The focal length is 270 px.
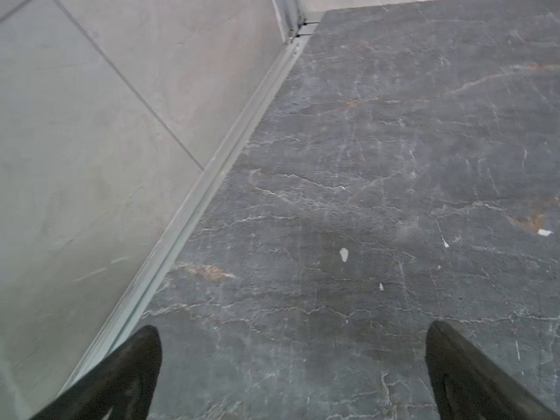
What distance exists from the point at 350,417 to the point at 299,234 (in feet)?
0.388

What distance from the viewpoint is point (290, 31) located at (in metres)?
0.441

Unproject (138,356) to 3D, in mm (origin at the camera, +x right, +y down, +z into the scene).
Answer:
(-41, 40, 85)

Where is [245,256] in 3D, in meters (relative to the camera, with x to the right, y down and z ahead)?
(-0.029, 0.037, 0.241)

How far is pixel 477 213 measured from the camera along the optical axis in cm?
18.9

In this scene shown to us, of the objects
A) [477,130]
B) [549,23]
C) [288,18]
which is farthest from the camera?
[288,18]

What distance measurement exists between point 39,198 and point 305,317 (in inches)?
9.59

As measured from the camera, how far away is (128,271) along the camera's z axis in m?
0.329

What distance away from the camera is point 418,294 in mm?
180

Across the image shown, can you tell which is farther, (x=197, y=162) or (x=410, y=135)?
(x=197, y=162)

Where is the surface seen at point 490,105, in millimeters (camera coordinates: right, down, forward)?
(185, -86, 223)

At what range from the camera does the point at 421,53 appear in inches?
11.00

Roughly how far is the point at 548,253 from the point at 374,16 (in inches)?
12.70

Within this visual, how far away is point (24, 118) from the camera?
0.731 feet

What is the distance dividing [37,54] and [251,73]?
0.841 ft

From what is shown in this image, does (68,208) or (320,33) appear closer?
(68,208)

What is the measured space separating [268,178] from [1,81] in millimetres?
215

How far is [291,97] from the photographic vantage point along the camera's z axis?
12.64 inches

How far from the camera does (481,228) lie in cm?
18.4

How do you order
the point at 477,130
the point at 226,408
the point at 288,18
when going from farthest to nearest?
the point at 288,18 > the point at 477,130 > the point at 226,408

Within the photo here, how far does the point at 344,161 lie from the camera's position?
25.1cm

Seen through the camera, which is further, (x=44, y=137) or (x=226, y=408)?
(x=44, y=137)

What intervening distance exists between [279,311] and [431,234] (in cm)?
12.4
